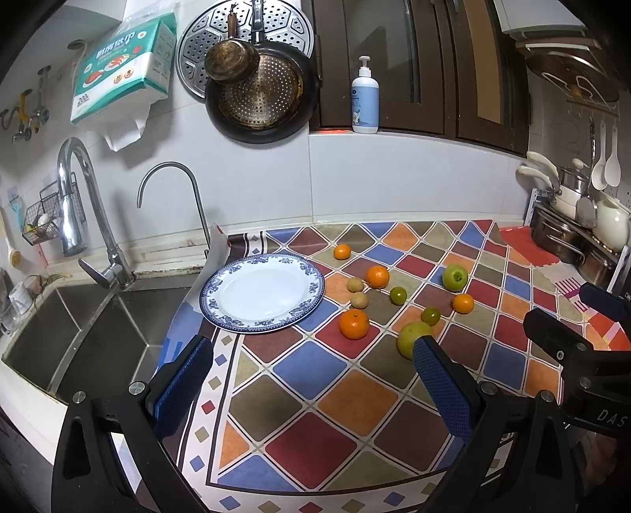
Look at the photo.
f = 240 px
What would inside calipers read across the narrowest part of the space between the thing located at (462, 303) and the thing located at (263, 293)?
21.4cm
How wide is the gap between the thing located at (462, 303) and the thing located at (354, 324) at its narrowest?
15.3cm
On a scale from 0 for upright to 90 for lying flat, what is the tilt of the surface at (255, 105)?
5 degrees
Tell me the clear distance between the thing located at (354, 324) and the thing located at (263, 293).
5.7cm
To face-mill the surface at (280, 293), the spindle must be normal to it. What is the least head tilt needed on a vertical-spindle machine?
2 degrees
